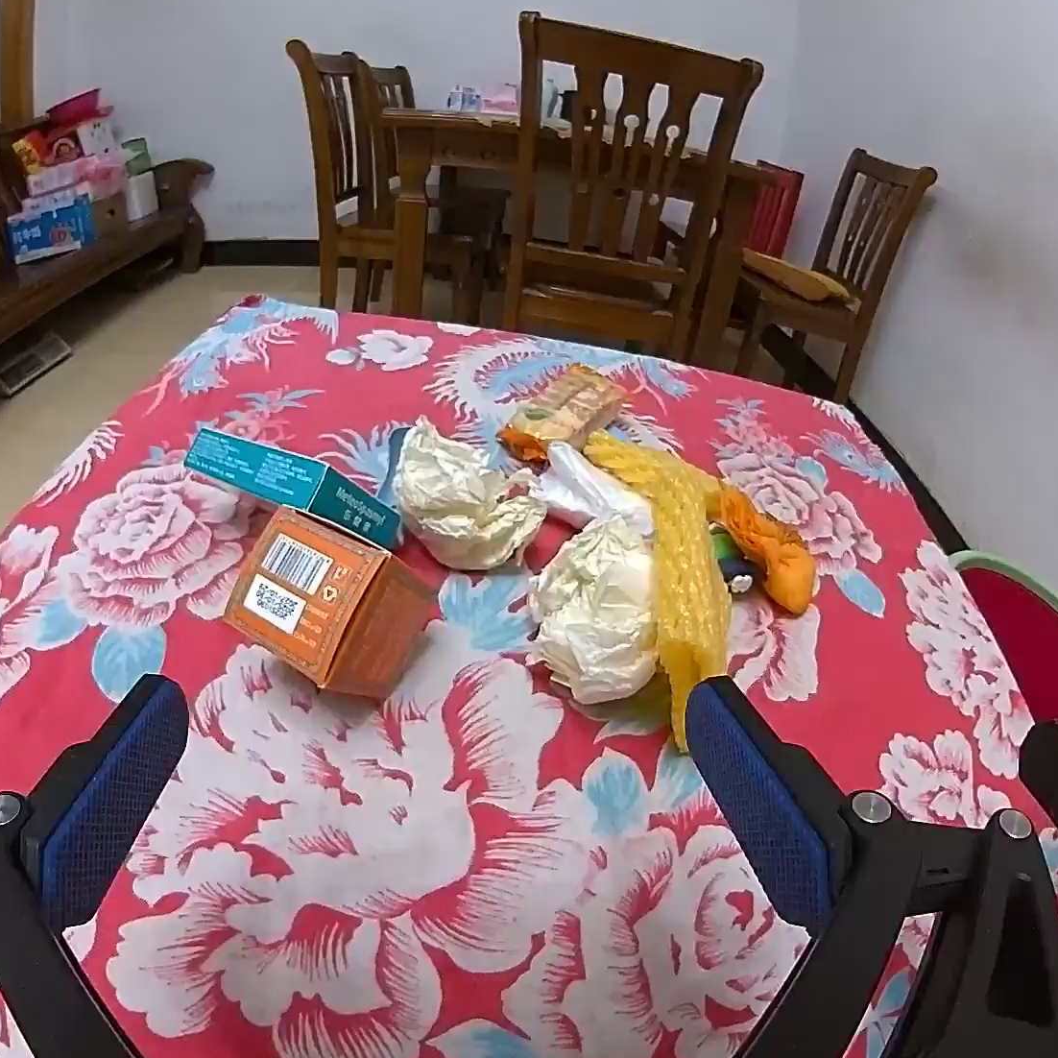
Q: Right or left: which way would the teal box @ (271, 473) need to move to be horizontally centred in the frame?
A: right
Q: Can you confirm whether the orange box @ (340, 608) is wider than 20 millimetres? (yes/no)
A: Yes.
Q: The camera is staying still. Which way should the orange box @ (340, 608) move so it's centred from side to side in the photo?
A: right
